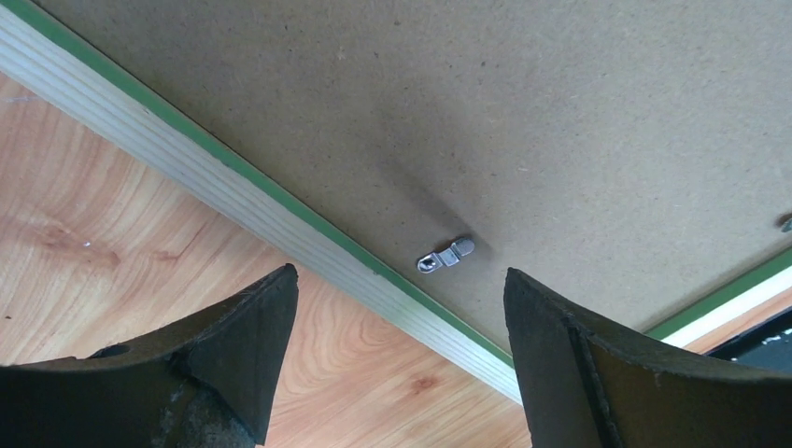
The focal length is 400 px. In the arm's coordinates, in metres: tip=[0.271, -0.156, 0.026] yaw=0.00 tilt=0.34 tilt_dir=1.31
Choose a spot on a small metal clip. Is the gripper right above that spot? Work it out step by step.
Small metal clip: at (446, 257)
Spot straight below the gripper: (397, 256)
Error right in the picture ≈ 0.020 m
Error up in the picture ≈ -0.001 m
Picture right, in the arm's axes = (cos(yaw), sin(yaw)) = (cos(0.00), sin(0.00)) = (1.000, 0.000)
Picture up, in the arm's axes = (-sin(yaw), cos(yaw)) = (0.000, 1.000)
Move = error right × picture right + error up × picture up = 0.020 × (1.000, 0.000) + (-0.001) × (0.000, 1.000) = (0.020, -0.001) m
Target = tip + move = (0.271, -0.156) + (0.020, -0.001) = (0.291, -0.157) m
Length of the move = √(0.020² + (-0.001)²) = 0.02002 m
Lined up (within 0.02 m)? 0.02002 ≥ 0.02, so no
